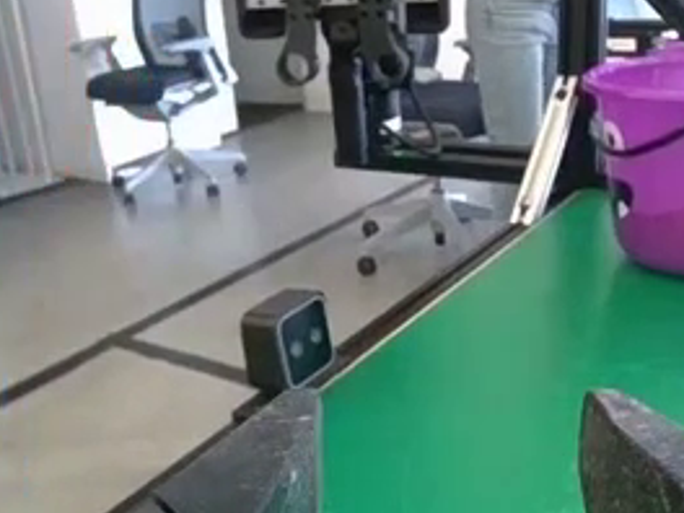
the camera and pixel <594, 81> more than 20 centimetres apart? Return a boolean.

true

